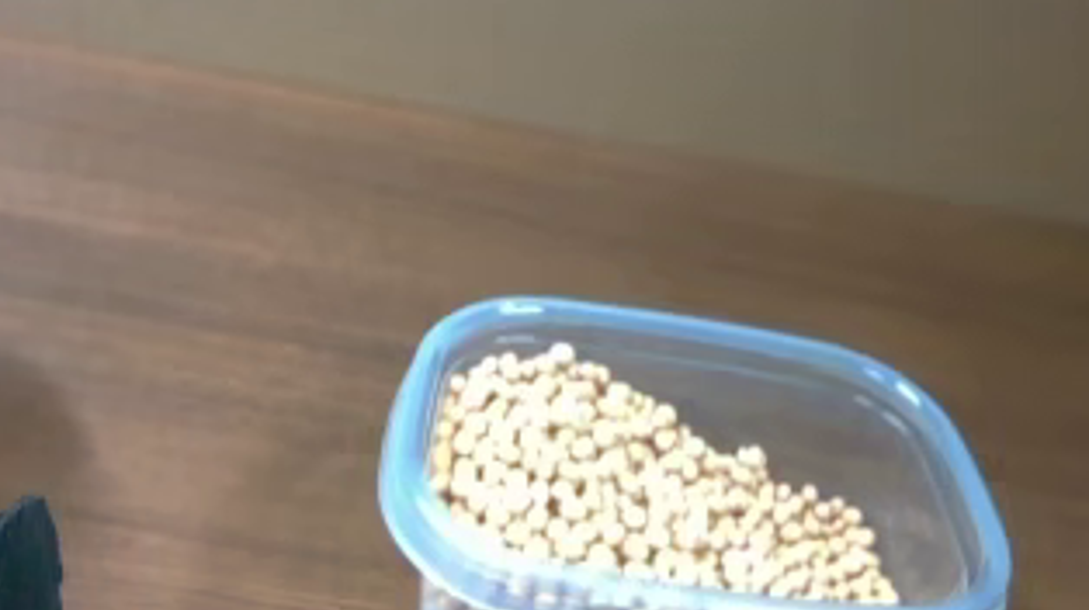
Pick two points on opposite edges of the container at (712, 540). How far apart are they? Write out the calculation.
Physical size: about 15.2 cm
Edge pixels: (384, 493), (1009, 583)
Size in pixels = sqrt((1009 - 384)^2 + (583 - 493)^2) = 631 px
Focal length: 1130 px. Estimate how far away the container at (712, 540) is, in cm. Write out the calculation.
Depth = focal length * physical size / size in pixels = 1130 * 15.2 / 631 = 27.2 cm
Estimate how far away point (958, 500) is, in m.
0.301
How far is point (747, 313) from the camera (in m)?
0.505
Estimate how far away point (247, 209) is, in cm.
49.5
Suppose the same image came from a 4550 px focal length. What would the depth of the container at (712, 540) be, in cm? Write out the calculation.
Depth = focal length * physical size / size in pixels = 4550 * 15.2 / 631 = 109.6 cm
